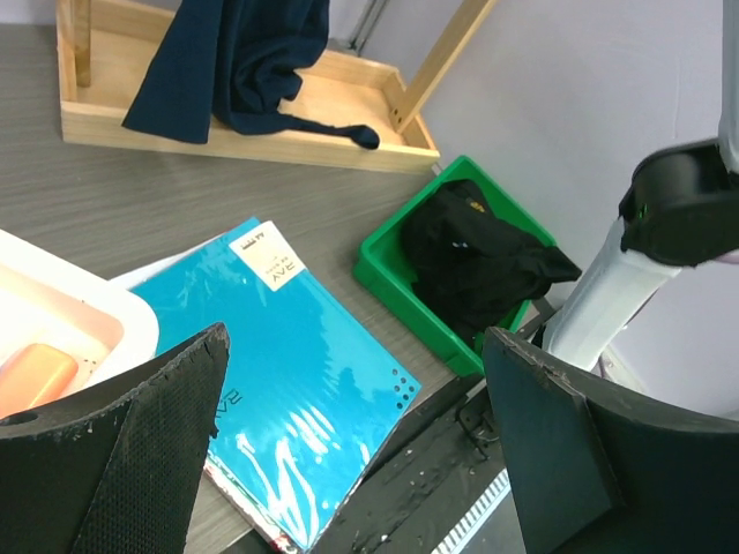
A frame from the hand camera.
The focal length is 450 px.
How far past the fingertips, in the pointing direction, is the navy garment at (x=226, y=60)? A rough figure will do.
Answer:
39 cm.
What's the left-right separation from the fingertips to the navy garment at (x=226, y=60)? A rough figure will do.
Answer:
Left by 14 cm.
